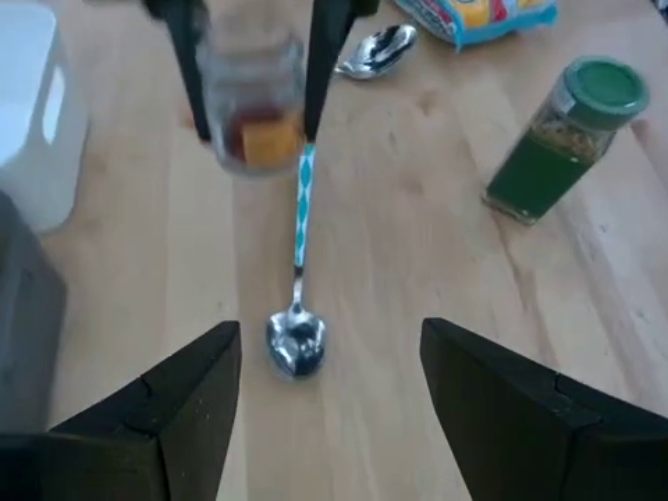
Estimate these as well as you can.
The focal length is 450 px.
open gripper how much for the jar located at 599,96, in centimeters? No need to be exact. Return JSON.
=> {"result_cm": 4}
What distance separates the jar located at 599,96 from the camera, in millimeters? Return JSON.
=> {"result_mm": 235}
